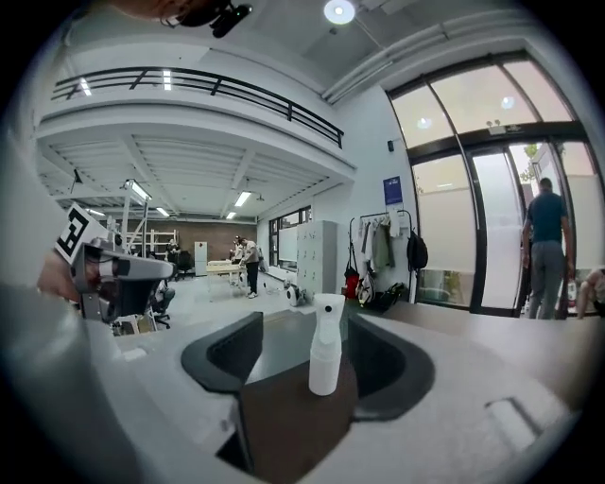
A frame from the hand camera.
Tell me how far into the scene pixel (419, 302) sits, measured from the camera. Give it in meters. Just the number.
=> 1.90
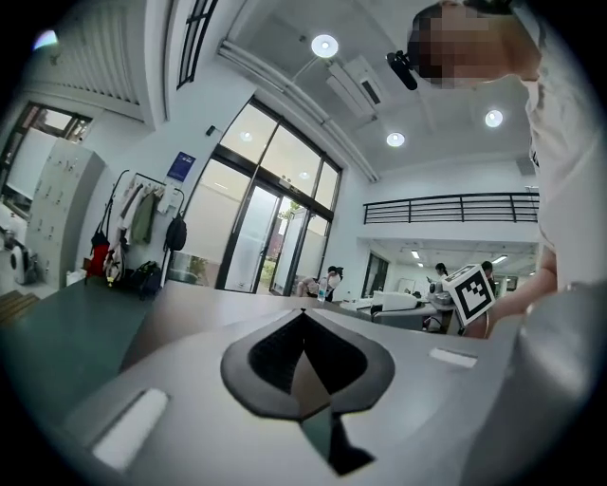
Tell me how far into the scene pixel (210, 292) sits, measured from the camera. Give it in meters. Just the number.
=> 0.66
